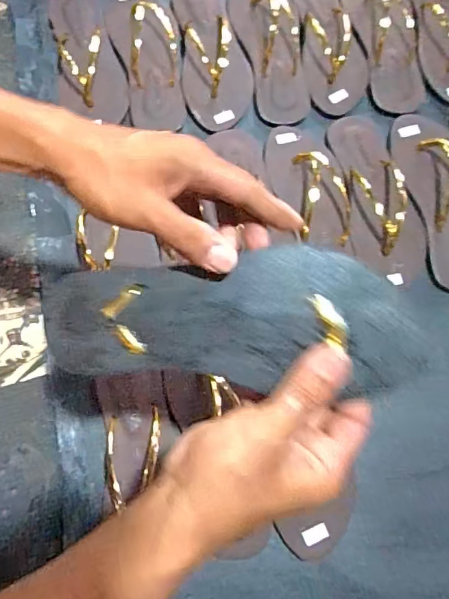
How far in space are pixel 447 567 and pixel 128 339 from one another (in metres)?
0.43

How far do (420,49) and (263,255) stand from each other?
0.54 meters

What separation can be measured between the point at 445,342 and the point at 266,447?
0.41 m

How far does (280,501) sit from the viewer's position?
260mm

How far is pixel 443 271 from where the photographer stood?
23.33 inches

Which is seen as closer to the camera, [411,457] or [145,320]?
[145,320]

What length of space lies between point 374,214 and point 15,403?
0.48 metres

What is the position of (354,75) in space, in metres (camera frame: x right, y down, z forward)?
(0.173, -0.304, 0.611)

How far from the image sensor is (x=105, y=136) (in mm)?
253

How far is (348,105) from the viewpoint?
607mm

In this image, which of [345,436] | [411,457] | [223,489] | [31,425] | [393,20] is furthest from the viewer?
[393,20]

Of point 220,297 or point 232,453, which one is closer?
point 232,453

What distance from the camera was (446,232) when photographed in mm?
597

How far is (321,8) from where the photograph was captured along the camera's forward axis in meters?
0.62

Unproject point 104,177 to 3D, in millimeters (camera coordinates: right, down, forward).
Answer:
(-69, -70, 252)

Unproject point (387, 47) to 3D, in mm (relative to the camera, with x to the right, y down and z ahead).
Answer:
(223, -348, 625)

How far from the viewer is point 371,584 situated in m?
0.51

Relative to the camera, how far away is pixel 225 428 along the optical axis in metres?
0.26

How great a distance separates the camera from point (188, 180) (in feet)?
0.88

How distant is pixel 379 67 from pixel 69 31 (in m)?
0.42

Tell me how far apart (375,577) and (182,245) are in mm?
437

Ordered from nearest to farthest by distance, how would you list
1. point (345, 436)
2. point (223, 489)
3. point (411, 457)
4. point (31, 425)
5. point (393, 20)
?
point (223, 489) → point (345, 436) → point (31, 425) → point (411, 457) → point (393, 20)

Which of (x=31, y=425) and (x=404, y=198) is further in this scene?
(x=404, y=198)
